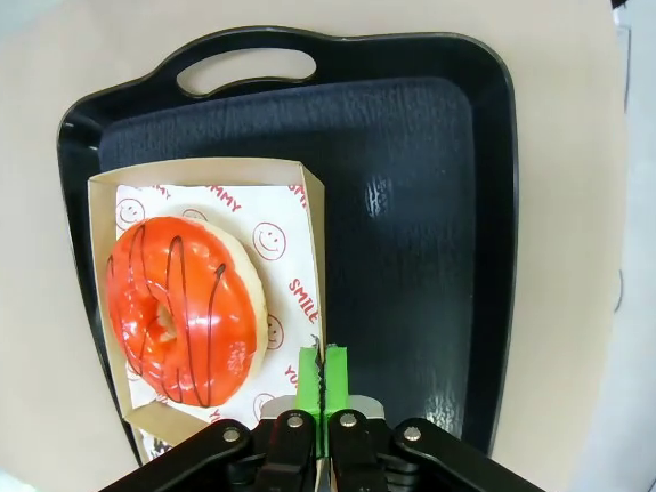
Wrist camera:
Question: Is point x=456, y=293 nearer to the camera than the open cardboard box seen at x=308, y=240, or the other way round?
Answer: The open cardboard box seen at x=308, y=240.

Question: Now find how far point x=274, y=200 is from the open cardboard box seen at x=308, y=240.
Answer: Around 2.0 cm.

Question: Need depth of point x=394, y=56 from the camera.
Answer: Around 19.9 cm.

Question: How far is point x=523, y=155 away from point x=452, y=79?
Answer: Around 5.8 cm.

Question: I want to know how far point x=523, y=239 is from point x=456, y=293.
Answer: Around 5.1 cm.

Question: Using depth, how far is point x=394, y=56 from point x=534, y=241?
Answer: Around 13.0 cm.

